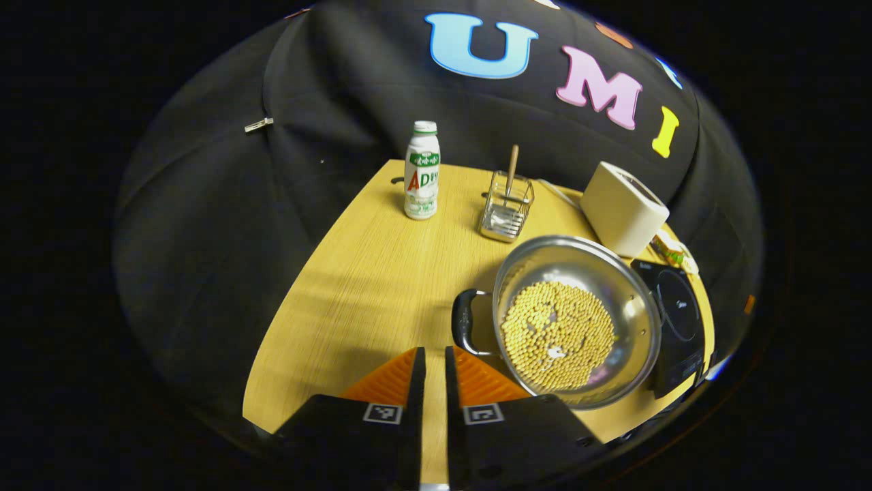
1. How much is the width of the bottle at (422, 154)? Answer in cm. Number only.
5.3
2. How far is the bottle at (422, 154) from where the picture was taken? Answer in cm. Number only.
30.3
